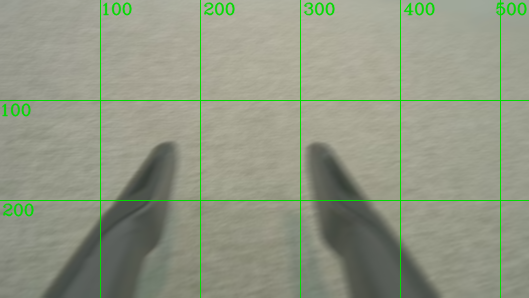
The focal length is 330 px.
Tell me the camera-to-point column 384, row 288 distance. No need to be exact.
About 7 centimeters
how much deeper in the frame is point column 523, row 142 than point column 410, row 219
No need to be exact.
About 5 centimeters
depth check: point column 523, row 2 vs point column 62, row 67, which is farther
Point column 523, row 2
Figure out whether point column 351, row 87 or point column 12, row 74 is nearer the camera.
Point column 12, row 74
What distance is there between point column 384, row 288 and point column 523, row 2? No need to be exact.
About 99 centimeters
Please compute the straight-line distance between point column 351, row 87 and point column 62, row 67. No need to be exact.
About 15 centimeters
